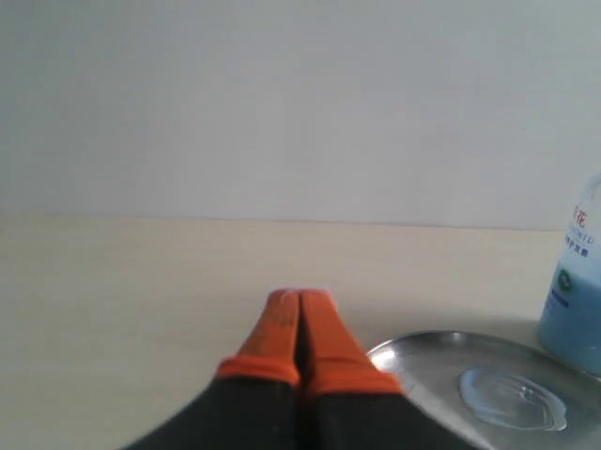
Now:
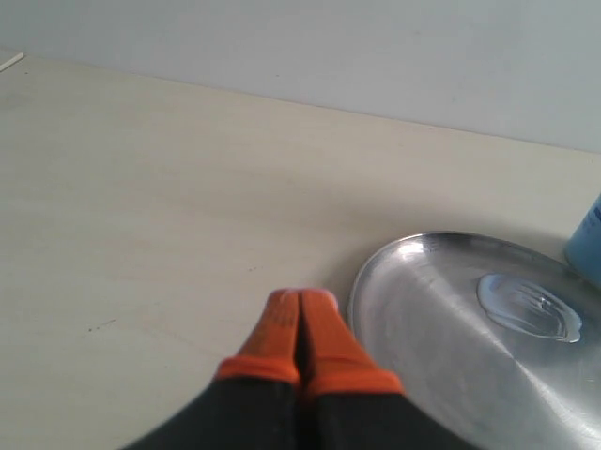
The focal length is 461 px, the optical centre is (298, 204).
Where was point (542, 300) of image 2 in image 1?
[523, 389]
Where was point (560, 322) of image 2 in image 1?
[544, 411]
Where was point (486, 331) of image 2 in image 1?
[474, 433]
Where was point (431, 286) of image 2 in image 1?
[412, 393]
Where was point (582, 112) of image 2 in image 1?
[526, 197]
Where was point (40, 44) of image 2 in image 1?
[14, 206]
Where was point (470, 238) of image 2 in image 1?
[443, 336]
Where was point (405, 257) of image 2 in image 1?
[383, 365]
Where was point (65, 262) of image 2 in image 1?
[38, 427]
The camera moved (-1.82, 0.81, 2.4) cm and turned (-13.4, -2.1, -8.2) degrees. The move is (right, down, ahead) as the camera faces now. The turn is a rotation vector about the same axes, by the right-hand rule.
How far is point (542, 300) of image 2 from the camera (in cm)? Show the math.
Match in image 1: (523, 389)
Lens distortion: small
Corrected for the turn = (523, 389) rotated by (13.4, 2.1, 8.2) degrees = (508, 304)
Shift in x = 508 - 542 = -34 px
Pixels from centre = 508 - 298 = 210 px
Depth = (focal length * move right - pixels from centre * move ahead) / shift = (461 * (-1.82) - 210 * 2.4) / (-34) = (-839.02 - 504) / (-34) = -1343.02 / (-34) = 39.5 cm
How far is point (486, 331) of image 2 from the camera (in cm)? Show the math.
Match in image 1: (474, 433)
Lens distortion: small
Corrected for the turn = (474, 433) rotated by (13.4, 2.1, 8.2) degrees = (453, 334)
Shift in x = 453 - 486 = -33 px
Pixels from centre = 453 - 298 = 155 px
Depth = (focal length * move right - pixels from centre * move ahead) / shift = (461 * (-1.82) - 155 * 2.4) / (-33) = (-839.02 - 372) / (-33) = -1211.02 / (-33) = 36.7 cm
